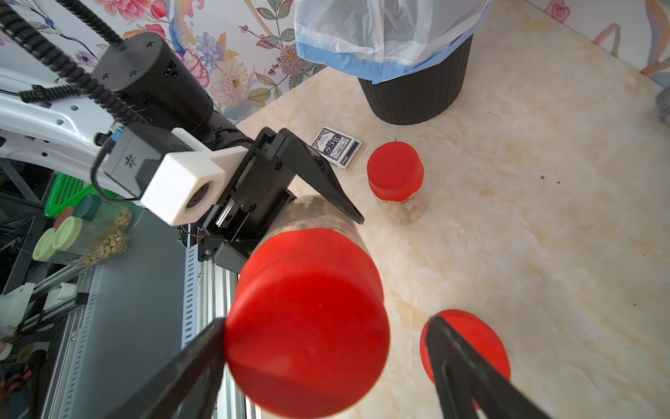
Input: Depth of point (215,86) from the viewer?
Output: About 670 millimetres.
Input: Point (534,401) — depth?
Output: About 259 millimetres.
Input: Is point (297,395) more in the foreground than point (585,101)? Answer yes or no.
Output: Yes.
